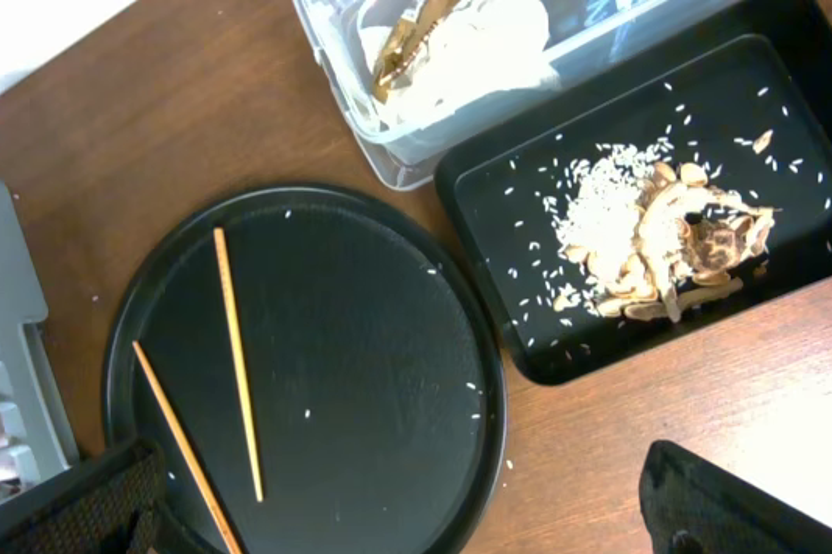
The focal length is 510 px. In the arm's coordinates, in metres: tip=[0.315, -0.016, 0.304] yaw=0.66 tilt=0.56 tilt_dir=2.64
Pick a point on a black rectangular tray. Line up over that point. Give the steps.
Black rectangular tray: pixel (765, 45)
Where the gripper would land: (493, 356)
Offset right in the picture: about 0.195 m
Offset up in the picture: about 0.227 m
Picture right, in the arm's axes = (cos(yaw), sin(yaw)) = (cos(0.66), sin(0.66)) = (0.790, 0.613)
Picture up, in the arm's axes = (-sin(yaw), cos(yaw)) = (-0.613, 0.790)
Move = offset right * picture right + offset up * picture up = 0.195 * (0.790, 0.613) + 0.227 * (-0.613, 0.790) = (0.015, 0.299) m
Goal = tip + move = (0.315, -0.016) + (0.015, 0.299) = (0.330, 0.283) m
Distance to move = sqrt(0.015^2 + 0.299^2) = 0.299 m
Lined up already (within 0.02 m)? 0.299 >= 0.02, so no
